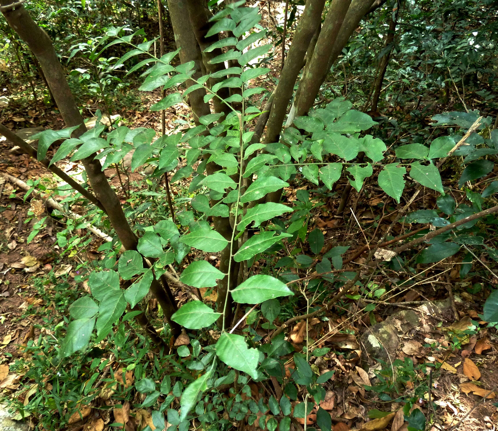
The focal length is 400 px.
Depth estimate for the lichen-covered rock at (398, 327), please. (Unit: m) No need to be exact. Leave out the unit. 1.4
depth from camera for the dry brown leaf at (476, 390)
(Unit: m) No need to be exact. Leave out the unit. 1.2
Between the point at (169, 154) and the point at (339, 363), what's closest to the camera? point at (169, 154)
what is distance of the point at (34, 327) to the camera
(Unit: m) No need to be exact. Leave out the unit. 1.6
